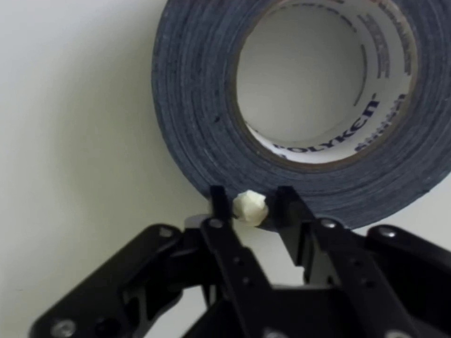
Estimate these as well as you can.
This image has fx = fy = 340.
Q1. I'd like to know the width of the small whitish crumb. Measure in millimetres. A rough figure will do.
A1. 18 mm

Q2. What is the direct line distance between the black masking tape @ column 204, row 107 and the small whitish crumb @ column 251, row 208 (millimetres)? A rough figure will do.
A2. 53 mm

